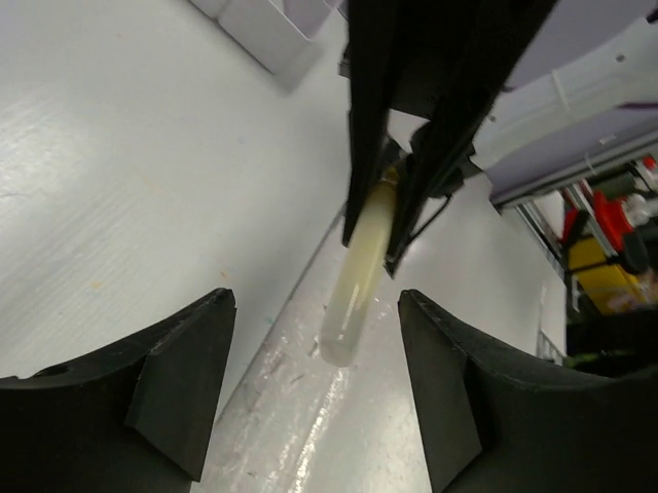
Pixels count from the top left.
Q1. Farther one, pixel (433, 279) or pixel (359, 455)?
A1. pixel (433, 279)

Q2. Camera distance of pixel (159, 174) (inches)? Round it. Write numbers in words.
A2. fourteen inches

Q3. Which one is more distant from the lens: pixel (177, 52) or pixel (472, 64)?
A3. pixel (177, 52)

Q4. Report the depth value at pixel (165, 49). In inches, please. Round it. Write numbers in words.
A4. sixteen inches

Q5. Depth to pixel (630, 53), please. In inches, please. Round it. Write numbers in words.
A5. fourteen inches

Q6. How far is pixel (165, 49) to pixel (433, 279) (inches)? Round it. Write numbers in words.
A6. eighteen inches

